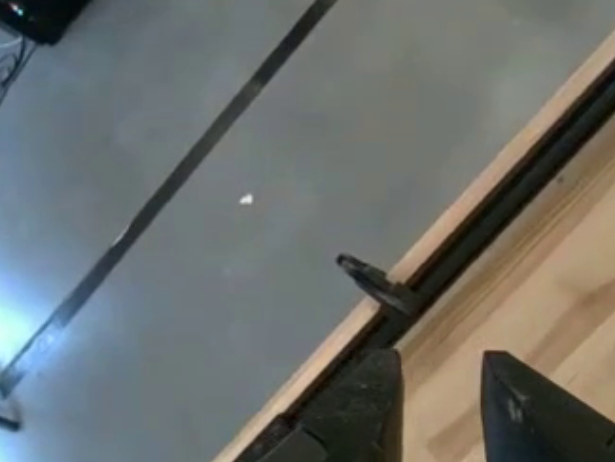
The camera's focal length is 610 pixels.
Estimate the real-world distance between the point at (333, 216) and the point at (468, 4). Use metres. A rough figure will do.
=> Best guess: 0.65 metres.
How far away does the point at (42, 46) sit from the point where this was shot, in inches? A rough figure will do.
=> About 112 inches.
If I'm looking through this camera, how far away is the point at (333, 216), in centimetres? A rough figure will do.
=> It's roughly 163 centimetres from the lens.
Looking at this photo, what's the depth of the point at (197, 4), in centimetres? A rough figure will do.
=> Around 229 centimetres.
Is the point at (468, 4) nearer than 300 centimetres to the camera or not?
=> Yes.
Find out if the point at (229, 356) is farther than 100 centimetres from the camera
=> Yes.
